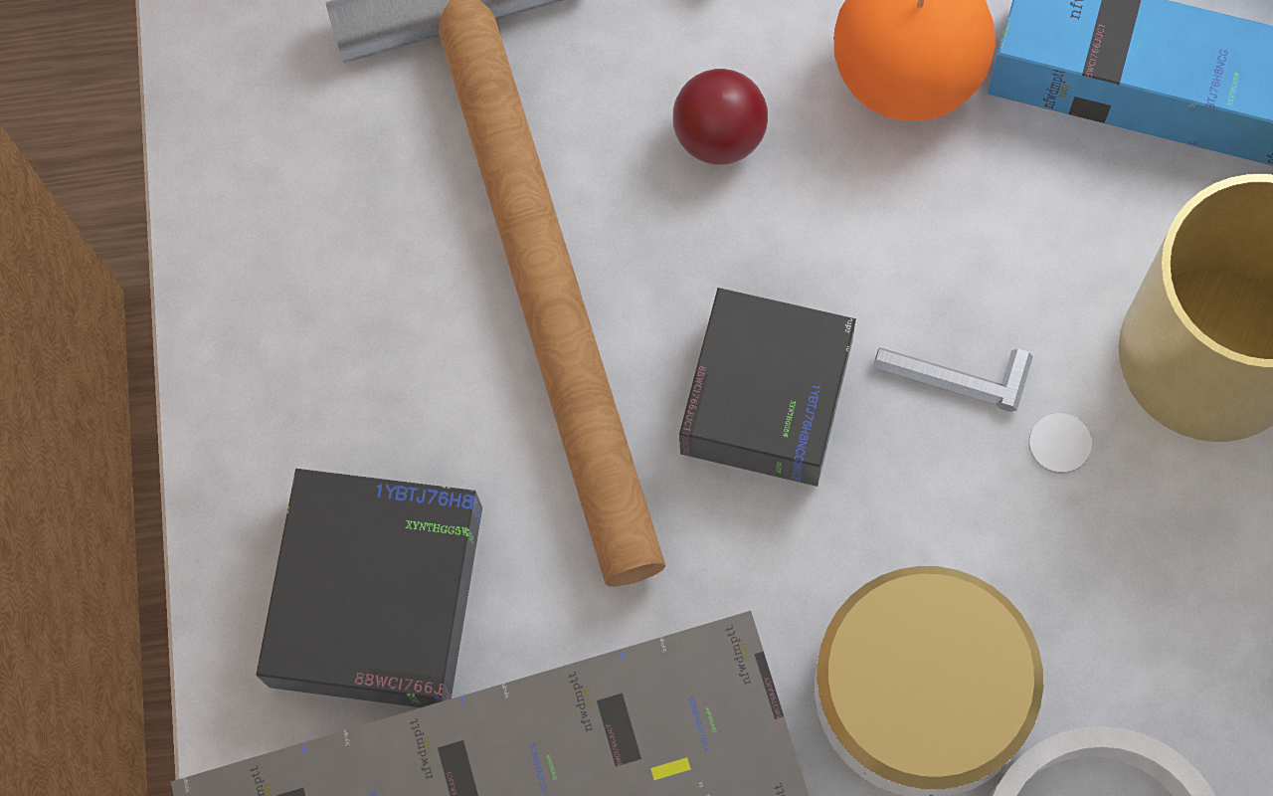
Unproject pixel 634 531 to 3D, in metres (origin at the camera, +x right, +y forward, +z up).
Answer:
(-0.001, 0.852, -0.052)

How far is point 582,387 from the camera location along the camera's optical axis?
871mm

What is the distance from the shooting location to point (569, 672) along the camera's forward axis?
82.9cm

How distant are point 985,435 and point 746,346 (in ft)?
0.34

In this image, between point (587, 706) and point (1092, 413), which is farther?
point (1092, 413)

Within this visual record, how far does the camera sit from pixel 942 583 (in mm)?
831

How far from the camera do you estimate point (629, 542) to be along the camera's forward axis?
2.790ft

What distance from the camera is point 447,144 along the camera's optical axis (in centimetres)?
93.3

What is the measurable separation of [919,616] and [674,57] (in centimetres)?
27.2

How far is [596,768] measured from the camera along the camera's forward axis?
0.82 meters

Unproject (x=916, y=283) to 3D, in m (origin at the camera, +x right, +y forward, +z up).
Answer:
(0.116, 0.906, 0.048)

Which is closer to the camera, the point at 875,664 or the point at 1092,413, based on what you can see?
the point at 875,664

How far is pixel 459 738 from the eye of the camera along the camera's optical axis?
82.2 centimetres

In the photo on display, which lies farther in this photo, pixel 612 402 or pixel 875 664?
pixel 612 402

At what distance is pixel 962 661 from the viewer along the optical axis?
2.695ft

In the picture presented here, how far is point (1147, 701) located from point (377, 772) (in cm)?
29.8
